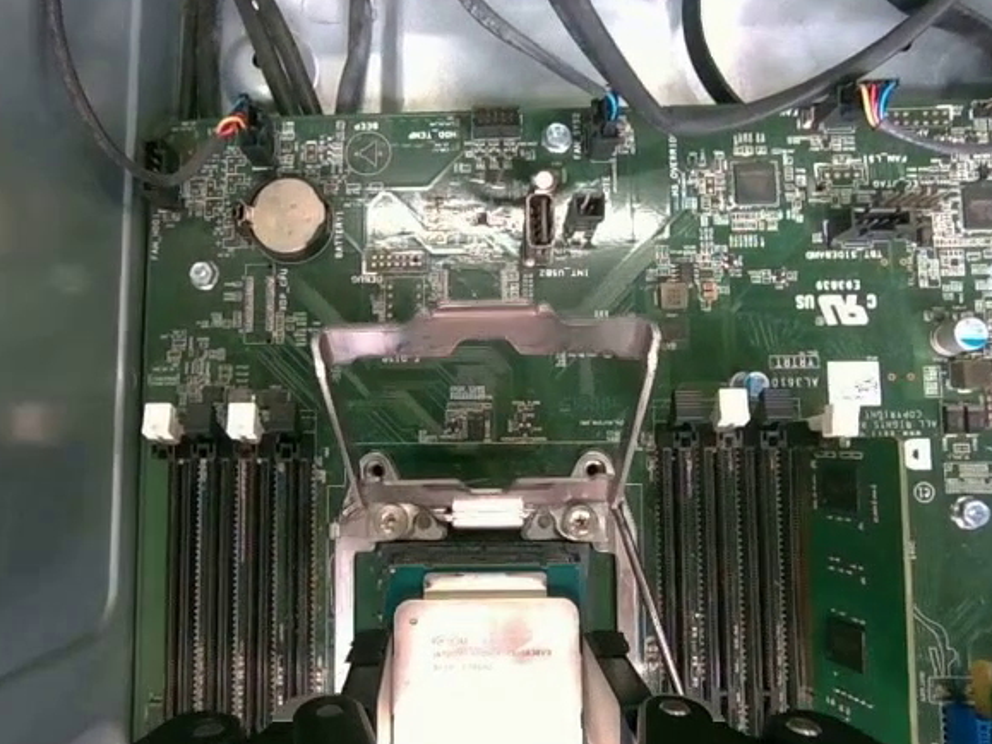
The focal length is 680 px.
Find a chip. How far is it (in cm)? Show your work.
Location: (752, 175)
Edge pixels: (734, 182), (776, 182)
Apparent size = 776 - 734 = 42 px
Physical size ~ 1.1 cm
Depth = focal length * physical size / apparent size = 680 * 1.1 / 42 = 17.8 cm
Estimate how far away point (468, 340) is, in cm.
17.7
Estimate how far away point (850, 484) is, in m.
0.15
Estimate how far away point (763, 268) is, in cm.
17.5
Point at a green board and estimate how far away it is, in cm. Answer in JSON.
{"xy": [711, 244], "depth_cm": 17.6}
